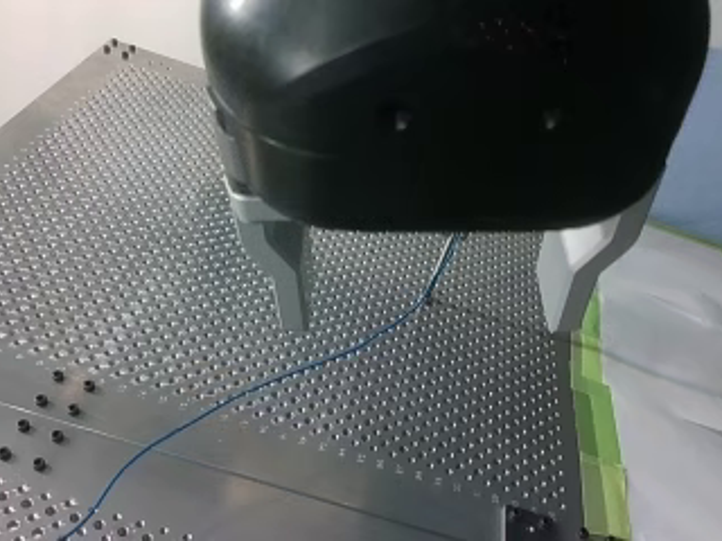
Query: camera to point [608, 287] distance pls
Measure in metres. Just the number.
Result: 1.008
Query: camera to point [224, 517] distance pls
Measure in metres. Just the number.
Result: 0.590
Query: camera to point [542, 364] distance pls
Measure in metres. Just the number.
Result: 0.844
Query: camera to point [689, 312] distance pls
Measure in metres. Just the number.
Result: 1.034
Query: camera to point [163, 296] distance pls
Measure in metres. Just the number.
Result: 0.766
